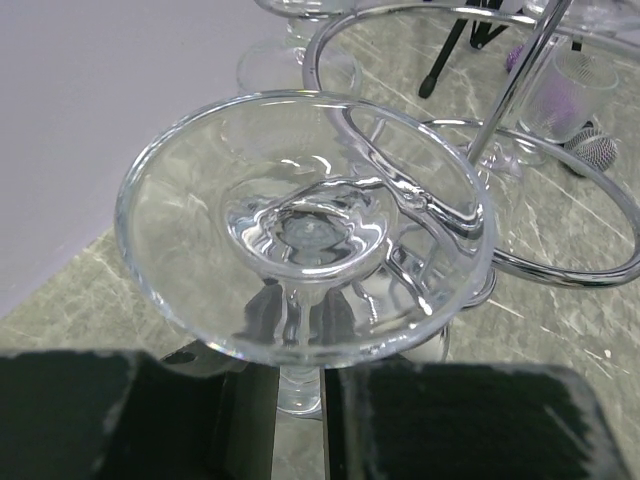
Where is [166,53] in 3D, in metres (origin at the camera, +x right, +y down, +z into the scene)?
(-0.136, -0.169, 0.347)

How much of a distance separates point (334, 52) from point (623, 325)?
487 millimetres

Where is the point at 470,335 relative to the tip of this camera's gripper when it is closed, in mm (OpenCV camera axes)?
(139, 64, 192)

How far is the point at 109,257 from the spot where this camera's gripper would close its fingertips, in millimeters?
270

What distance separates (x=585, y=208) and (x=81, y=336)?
0.524 meters

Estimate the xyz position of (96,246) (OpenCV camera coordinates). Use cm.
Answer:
(-20.2, 0.4, 35.4)

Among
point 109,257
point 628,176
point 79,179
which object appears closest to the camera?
point 79,179

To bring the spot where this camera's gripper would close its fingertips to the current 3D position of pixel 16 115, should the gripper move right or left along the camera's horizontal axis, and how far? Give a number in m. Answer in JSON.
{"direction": "left", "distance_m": 0.199}

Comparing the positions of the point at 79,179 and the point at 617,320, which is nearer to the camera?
the point at 79,179

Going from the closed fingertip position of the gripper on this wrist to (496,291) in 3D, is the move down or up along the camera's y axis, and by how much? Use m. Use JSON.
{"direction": "down", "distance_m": 0.029}

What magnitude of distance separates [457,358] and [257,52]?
394 millimetres

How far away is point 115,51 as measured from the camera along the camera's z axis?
11.96 inches

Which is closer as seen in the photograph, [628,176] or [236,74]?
[236,74]

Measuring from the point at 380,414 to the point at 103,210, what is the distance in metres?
0.389

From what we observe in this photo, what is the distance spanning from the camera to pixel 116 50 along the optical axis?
30.4 cm

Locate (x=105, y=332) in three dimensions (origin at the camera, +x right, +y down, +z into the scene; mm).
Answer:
(-171, 72, 311)

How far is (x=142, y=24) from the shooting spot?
0.314 m

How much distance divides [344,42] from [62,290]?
0.501 meters

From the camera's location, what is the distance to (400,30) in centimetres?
62.6

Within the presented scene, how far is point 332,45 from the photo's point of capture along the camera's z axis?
22.80 inches

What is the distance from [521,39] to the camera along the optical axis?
0.649 metres

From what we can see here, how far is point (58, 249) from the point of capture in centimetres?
33.6

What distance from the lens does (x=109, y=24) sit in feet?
0.952

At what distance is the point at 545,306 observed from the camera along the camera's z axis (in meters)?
0.365

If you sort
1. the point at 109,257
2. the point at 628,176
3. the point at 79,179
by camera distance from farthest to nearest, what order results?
the point at 628,176 > the point at 109,257 > the point at 79,179

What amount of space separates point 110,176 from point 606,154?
0.520 meters

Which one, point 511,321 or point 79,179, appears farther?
point 511,321
